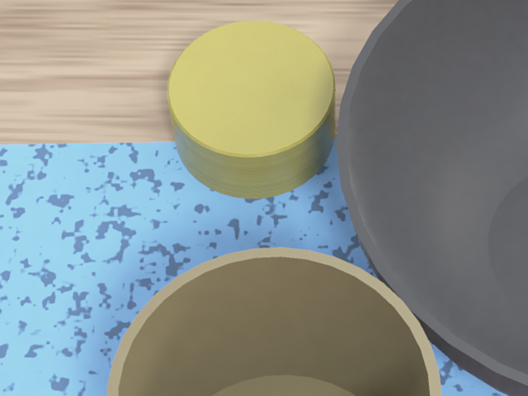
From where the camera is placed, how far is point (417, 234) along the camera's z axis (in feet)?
1.503

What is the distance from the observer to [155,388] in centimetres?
40.5

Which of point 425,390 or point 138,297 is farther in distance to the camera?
point 138,297

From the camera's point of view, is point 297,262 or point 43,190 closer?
point 297,262

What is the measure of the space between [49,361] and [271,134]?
105 millimetres

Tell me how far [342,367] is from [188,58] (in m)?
0.126

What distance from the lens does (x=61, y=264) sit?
0.478 metres

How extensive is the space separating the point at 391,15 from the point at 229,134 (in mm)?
69

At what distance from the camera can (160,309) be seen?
379mm

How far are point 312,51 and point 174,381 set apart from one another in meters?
0.133

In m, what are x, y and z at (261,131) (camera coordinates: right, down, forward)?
(-0.001, -0.022, 0.469)

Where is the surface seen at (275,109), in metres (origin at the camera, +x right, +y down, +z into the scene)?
(0.004, -0.030, 0.474)

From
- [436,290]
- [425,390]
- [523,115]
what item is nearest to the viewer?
[425,390]

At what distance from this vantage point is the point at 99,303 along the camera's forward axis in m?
0.470

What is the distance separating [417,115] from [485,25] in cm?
3.9

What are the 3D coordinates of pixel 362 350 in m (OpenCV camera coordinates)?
(0.029, 0.045, 0.413)

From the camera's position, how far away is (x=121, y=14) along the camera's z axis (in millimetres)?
536

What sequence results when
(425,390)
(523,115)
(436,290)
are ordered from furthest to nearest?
(523,115) → (436,290) → (425,390)

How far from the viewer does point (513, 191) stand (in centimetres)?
48.1

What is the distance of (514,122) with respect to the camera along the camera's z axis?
48.7 centimetres

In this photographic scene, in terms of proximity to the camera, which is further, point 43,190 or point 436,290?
point 43,190

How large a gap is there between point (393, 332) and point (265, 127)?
0.362 feet

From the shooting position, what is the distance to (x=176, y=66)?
1.592 ft
